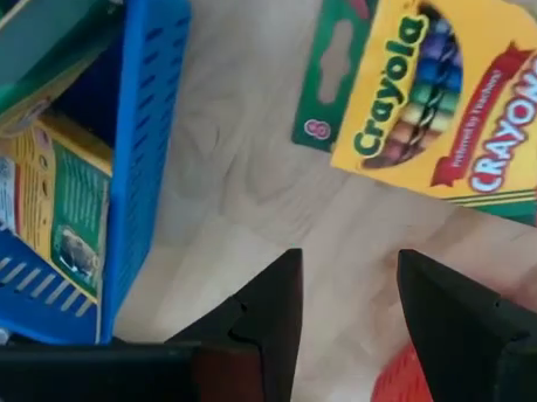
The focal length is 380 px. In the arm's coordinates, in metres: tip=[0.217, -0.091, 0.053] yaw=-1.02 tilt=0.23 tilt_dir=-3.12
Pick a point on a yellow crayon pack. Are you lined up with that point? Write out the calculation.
Yellow crayon pack: at (504, 96)
Spot straight below the gripper: (356, 171)
Gap right in the picture ≈ 0.047 m
Gap up in the picture ≈ 0.037 m
Picture right, in the arm's axes = (cos(yaw), sin(yaw)) = (cos(-1.02), sin(-1.02)) = (0.523, -0.852)
Picture up, in the arm's axes = (-sin(yaw), cos(yaw)) = (0.852, 0.523)
Move = gap right × picture right + gap up × picture up = 0.047 × (0.523, -0.852) + 0.037 × (0.852, 0.523) = (0.056, -0.021) m
Goal = tip + move = (0.217, -0.091) + (0.056, -0.021) = (0.273, -0.112) m
Distance to move = √(0.056² + (-0.021)²) = 0.060 m
Lined up (within 0.02 m)? 0.060 ≥ 0.02, so no
